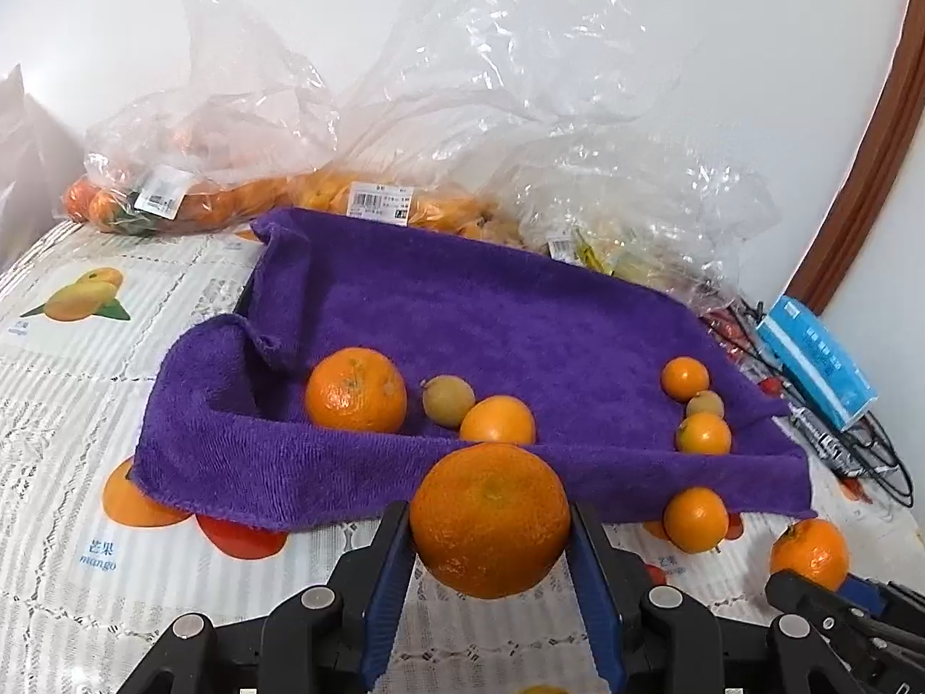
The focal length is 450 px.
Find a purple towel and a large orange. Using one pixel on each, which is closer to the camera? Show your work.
Purple towel: at (567, 339), depth ~ 31.5 cm
Large orange: at (491, 510), depth ~ 10.0 cm
Depths: 10.0 < 31.5
Answer: large orange
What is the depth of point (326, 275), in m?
0.27
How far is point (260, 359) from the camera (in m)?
0.18
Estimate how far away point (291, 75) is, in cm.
20.3
